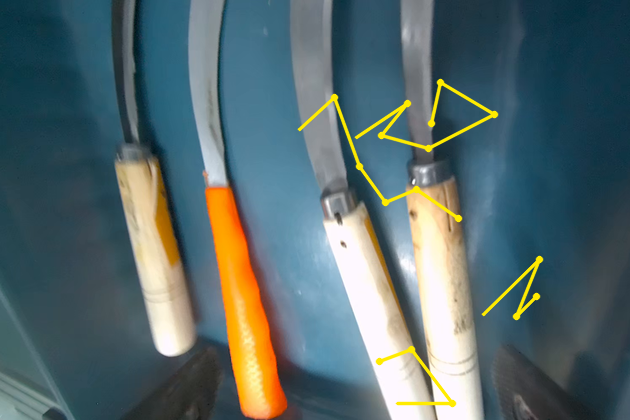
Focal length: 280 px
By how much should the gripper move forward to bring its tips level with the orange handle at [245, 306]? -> 6.1 centimetres.
